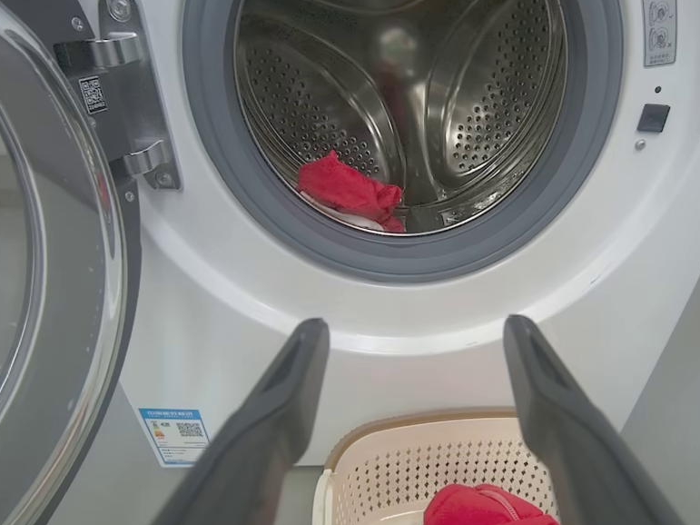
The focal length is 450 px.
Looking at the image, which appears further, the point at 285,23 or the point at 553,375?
the point at 285,23

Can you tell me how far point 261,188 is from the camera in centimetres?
38.9

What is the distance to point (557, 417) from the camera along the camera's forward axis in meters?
0.072

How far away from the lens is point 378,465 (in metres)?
0.518

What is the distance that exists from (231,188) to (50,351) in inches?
7.26

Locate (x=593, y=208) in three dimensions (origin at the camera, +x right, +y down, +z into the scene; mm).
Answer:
(219, -49, 378)

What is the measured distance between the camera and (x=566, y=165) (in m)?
0.359

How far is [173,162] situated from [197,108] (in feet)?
0.166

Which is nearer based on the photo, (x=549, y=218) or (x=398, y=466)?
(x=549, y=218)

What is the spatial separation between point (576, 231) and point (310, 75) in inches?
16.85

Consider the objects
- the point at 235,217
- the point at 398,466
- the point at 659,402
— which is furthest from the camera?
the point at 659,402

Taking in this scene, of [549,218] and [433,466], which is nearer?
[549,218]

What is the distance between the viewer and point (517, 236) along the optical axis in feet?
1.306

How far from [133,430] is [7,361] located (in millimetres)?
485

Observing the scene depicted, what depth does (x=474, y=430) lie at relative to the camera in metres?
0.511

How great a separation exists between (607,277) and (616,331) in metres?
0.077

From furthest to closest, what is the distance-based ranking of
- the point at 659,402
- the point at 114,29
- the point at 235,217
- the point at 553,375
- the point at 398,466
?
the point at 659,402 → the point at 398,466 → the point at 235,217 → the point at 114,29 → the point at 553,375

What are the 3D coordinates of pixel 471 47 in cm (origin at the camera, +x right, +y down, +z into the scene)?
(16.4, -29.4, 58.7)

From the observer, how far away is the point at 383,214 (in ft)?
1.582

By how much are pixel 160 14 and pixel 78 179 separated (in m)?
0.168

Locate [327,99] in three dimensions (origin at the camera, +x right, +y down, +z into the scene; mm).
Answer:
(-33, -234, 649)

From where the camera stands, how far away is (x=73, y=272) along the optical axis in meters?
0.242

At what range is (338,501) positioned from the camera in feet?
1.518
